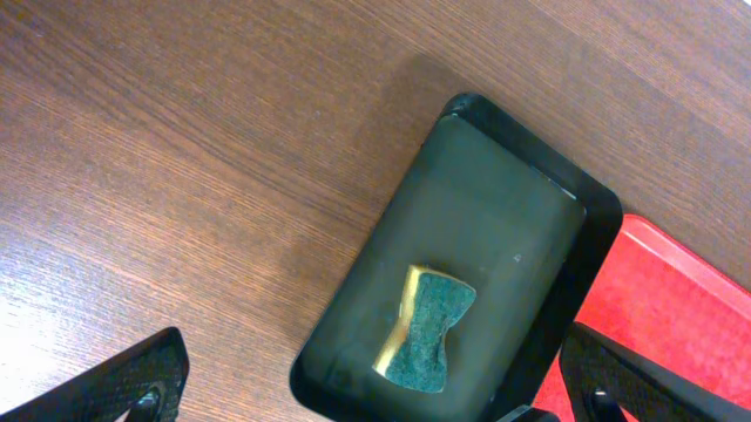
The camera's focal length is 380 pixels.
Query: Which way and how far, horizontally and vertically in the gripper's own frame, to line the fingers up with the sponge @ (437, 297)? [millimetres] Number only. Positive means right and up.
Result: [+47, -121]
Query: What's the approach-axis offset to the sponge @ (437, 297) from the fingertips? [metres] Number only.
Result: 0.170
